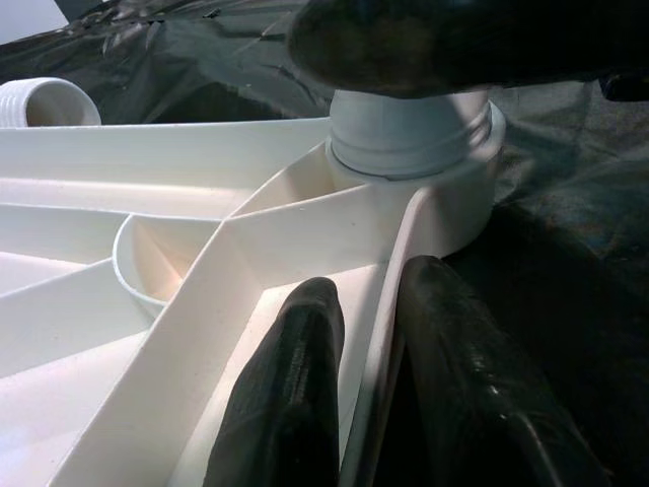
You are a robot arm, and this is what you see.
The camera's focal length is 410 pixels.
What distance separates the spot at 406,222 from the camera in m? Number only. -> 0.107
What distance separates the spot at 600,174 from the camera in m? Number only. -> 0.134
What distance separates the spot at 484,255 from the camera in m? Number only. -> 0.125
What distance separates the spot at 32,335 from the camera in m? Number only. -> 0.146
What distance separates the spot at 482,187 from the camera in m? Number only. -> 0.120
